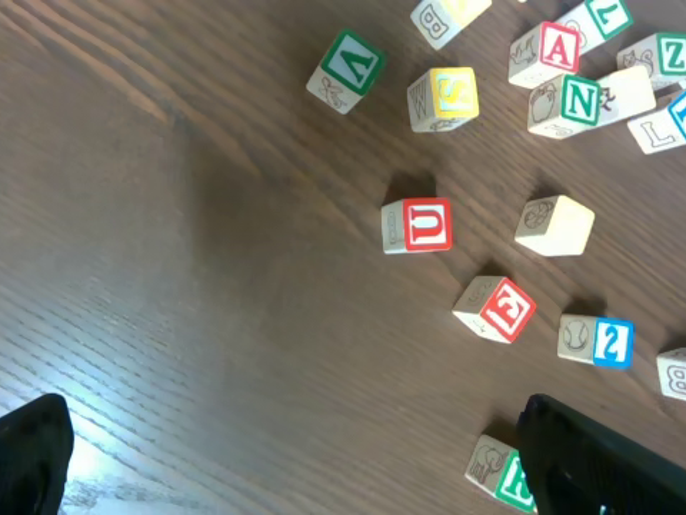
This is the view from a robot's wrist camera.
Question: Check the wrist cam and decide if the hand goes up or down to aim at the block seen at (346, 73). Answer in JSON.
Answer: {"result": "up"}

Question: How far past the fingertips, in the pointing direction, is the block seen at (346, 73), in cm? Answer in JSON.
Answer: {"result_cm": 21.0}

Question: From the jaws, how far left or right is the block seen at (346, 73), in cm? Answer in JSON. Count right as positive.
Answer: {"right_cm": 3.2}

